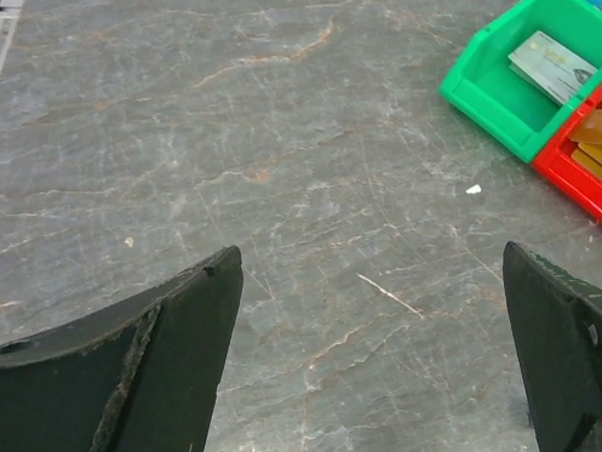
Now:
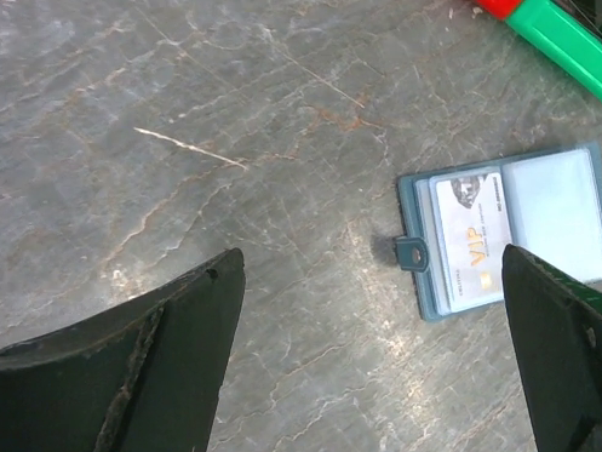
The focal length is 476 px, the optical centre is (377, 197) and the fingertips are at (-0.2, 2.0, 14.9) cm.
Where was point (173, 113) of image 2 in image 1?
[383, 269]
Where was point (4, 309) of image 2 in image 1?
[246, 371]
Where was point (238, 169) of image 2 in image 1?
[416, 316]
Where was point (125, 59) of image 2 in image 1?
[362, 231]
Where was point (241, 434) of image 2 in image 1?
out of view
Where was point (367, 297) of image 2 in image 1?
[499, 449]
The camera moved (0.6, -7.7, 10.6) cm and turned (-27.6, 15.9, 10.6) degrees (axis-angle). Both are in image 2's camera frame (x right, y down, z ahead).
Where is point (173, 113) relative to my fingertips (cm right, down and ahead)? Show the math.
Same point in image 1: (383, 269)
Lens distortion: small
Corrected for the turn = (383, 269) rotated by (27.6, -15.9, -10.6) degrees = (235, 42)
Parallax in y = 42 - 113 = -71 px
Pixels from centre = 42 - 197 = -155 px
Depth = (focal length * move down - pixels from centre * move ahead) / parallax = (476 * (-7.7) - (-155) * 10.6) / (-71) = (-3665.2 - (-1643)) / (-71) = -2022.2 / (-71) = 28.5 cm
Right of the camera: about -12.4 cm
Down from the camera: about -5.1 cm
Offset = (right, down, depth) - fingertips = (-12.4, -5.1, 28.5) - (-0.2, 2.0, 14.9) = (-12.2, -7.1, 13.6) cm
Between the fingers? no
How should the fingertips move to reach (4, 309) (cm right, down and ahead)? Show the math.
Same point in image 1: (246, 371)
Lens distortion: small
Corrected for the turn = (246, 371) rotated by (27.6, -15.9, -10.6) degrees = (118, 175)
Parallax in y = 175 - 309 = -134 px
Pixels from centre = 175 - 197 = -22 px
Depth = (focal length * move down - pixels from centre * move ahead) / parallax = (476 * (-7.7) - (-22) * 10.6) / (-134) = (-3665.2 - (-233.2)) / (-134) = -3432 / (-134) = 25.6 cm
Right of the camera: about -20.4 cm
Down from the camera: about 6.1 cm
Offset = (right, down, depth) - fingertips = (-20.4, 6.1, 25.6) - (-0.2, 2.0, 14.9) = (-20.2, 4.1, 10.7) cm
Between the fingers? no
